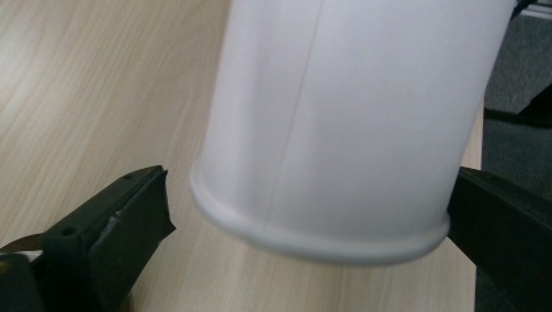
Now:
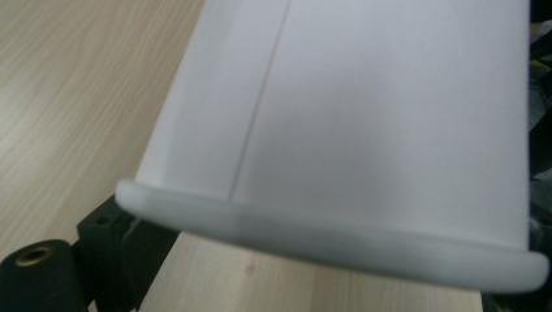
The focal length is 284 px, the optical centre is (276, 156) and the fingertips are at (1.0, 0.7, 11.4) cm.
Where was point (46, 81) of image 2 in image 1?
[48, 23]
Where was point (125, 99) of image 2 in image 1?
[131, 43]
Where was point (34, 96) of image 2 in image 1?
[39, 41]
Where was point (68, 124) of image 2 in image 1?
[76, 71]
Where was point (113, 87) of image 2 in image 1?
[117, 30]
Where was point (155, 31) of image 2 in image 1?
out of view
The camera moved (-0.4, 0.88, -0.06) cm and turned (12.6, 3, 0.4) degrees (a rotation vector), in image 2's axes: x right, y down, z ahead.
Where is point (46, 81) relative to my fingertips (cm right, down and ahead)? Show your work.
In image 1: (48, 23)
Lens distortion: small, but the shift is too small to rely on once the turn is undone
Depth ≈ 25.3 cm
Right of the camera ≈ -20.8 cm
Down from the camera ≈ -6.8 cm
Offset = (right, down, depth) − fingertips = (-20.8, -6.8, 25.3) − (1.0, 0.7, 11.4) = (-21.8, -7.5, 13.9) cm
Between the fingers? no
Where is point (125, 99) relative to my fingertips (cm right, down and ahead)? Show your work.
In image 1: (131, 43)
Lens distortion: small
Without the rotation = (131, 43) rotated by (-12.6, -3, -0.4) degrees = (121, 109)
Shift in y = 109 − 99 = 10 px
Pixels from centre = 109 − 156 = -47 px
Depth = (focal length × move down − pixels from centre × move ahead) ÷ shift = (284 × 0.88 − (-47) × (-0.06)) ÷ 10 = (249.92 − 2.82) ÷ 10 = 247.1 ÷ 10 = 24.7 cm
Right of the camera = (x − centre x) × depth ÷ focal length = (125 − 276) × 24.7 ÷ 284 = -13.1 cm
Down from the camera = (y − centre y) × depth ÷ focal length = (99 − 156) × 24.7 ÷ 284 = -5.0 cm
Offset = (right, down, depth) − fingertips = (-13.1, -5.0, 24.7) − (1.0, 0.7, 11.4) = (-14.1, -5.7, 13.3) cm
Between the fingers? no
